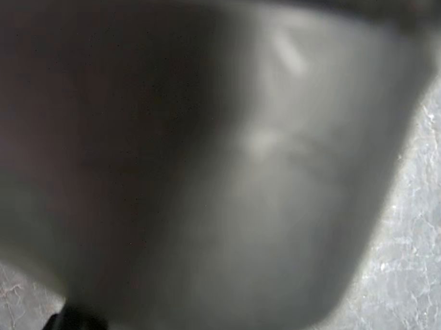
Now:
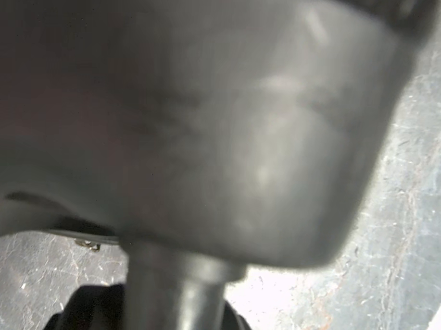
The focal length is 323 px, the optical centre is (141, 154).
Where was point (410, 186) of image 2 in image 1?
out of view
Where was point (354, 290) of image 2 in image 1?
out of view
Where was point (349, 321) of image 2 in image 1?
out of view
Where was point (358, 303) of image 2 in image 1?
out of view
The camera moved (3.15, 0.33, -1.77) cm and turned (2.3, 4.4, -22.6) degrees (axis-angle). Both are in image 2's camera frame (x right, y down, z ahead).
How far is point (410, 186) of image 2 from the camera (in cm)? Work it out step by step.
In image 1: out of view, so can't triangulate
Depth by eye ≈ 24.8 cm
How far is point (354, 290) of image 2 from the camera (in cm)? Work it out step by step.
In image 1: out of view, so can't triangulate
Depth by eye ≈ 24.9 cm
